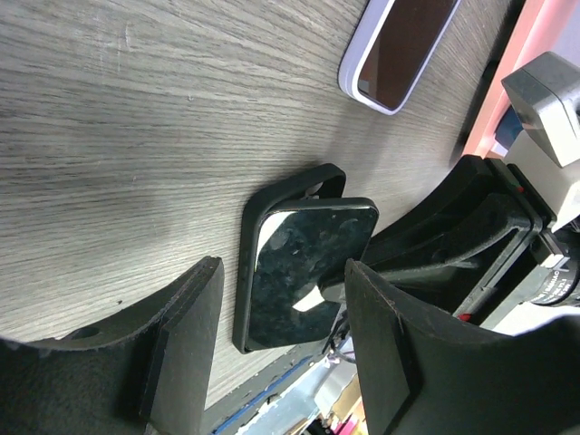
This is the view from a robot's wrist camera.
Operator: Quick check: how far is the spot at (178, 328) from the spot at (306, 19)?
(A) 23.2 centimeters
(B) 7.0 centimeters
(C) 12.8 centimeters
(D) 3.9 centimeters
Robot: C
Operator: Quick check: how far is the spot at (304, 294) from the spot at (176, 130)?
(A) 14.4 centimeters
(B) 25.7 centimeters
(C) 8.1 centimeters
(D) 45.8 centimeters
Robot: A
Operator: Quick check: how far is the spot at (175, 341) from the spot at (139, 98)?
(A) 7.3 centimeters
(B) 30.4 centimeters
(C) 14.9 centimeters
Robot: A
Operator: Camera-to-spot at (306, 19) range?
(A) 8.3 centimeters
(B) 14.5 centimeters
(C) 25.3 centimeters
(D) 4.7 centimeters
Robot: B
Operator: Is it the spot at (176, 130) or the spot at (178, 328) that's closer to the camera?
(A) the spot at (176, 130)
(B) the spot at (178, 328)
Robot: B
